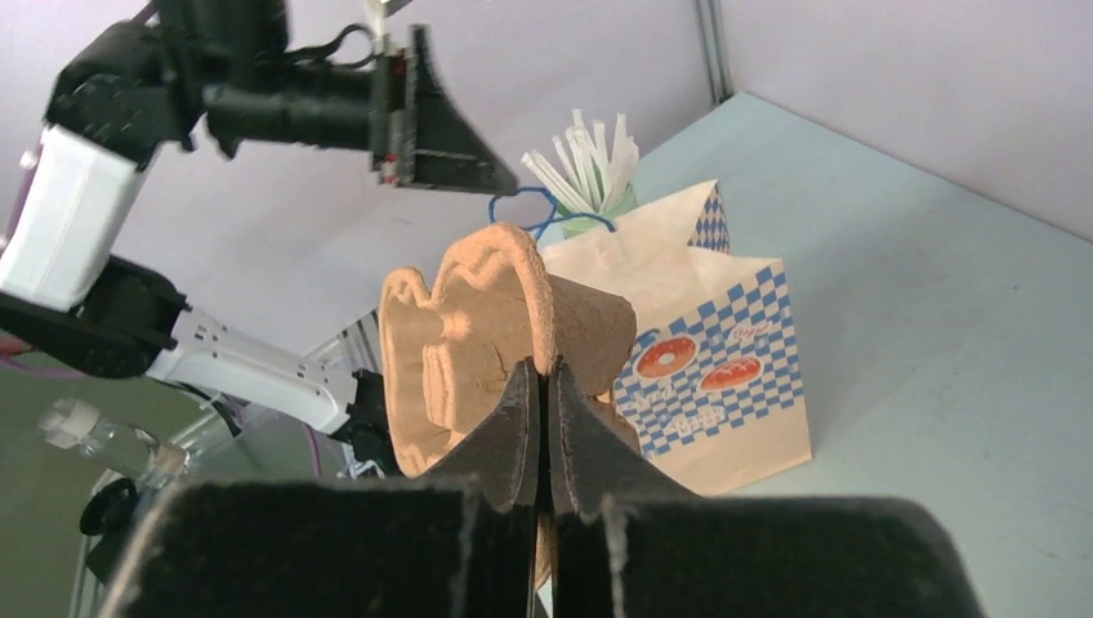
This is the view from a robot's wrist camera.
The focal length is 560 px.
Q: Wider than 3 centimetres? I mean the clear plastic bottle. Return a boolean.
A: True
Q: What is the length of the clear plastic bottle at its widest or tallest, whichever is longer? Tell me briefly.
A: It's 20.1 centimetres long.
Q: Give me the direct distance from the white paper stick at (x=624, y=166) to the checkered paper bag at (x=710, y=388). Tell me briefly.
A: 30.2 centimetres or so.
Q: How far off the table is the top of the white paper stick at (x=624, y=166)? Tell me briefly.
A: It reaches 20.6 centimetres.
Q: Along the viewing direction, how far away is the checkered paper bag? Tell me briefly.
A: Looks like 45.0 centimetres.
